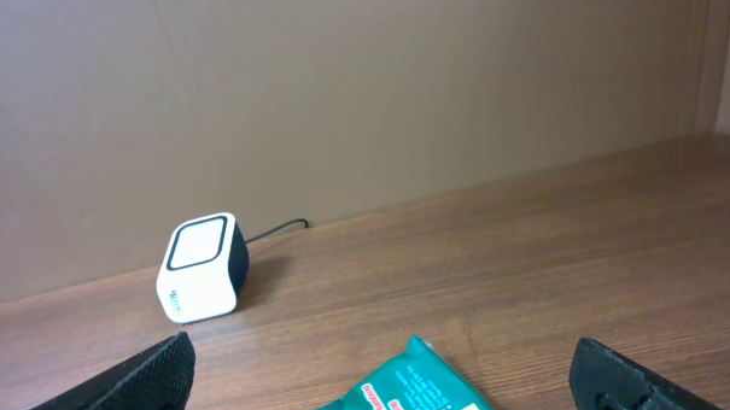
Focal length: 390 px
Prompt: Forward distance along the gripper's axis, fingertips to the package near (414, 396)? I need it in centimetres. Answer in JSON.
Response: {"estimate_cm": 12.0}

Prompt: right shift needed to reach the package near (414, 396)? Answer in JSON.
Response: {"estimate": true}

